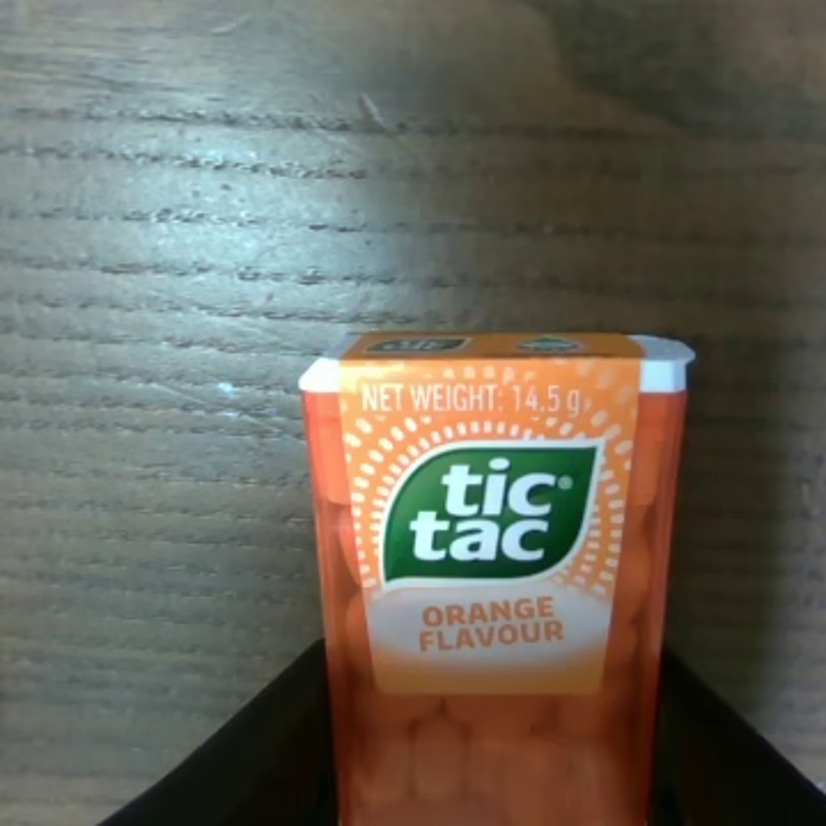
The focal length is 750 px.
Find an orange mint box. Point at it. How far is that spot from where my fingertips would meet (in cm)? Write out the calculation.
Where the fingertips would meet: at (479, 690), depth ≈ 9.6 cm
Orange mint box: at (496, 437), depth ≈ 6.7 cm
Forward = object depth − fingertip depth = 6.7 − 9.6 = -2.9 cm
Right of the fingertips ≈ 0.1 cm
Down from the fingertips ≈ -3.4 cm
Straight-line distance = √(forward² + right² + down²) = √((-2.9)² + 0.1² + (-3.4)²) = 4.5 cm
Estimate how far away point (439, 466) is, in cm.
6.7
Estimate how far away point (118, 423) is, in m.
0.084
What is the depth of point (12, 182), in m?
0.077
